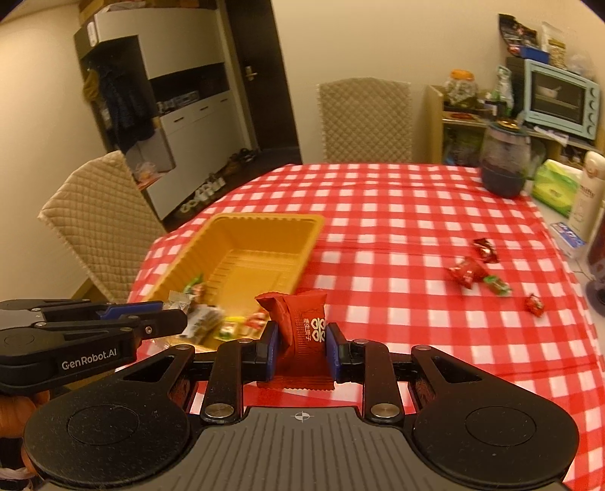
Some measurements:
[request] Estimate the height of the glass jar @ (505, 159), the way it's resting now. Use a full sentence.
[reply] In this pose, the height of the glass jar @ (505, 159) is 15.7 cm.
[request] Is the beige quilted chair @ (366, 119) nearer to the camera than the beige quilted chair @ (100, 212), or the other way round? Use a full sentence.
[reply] Between the beige quilted chair @ (366, 119) and the beige quilted chair @ (100, 212), the nearer to the camera turns out to be the beige quilted chair @ (100, 212).
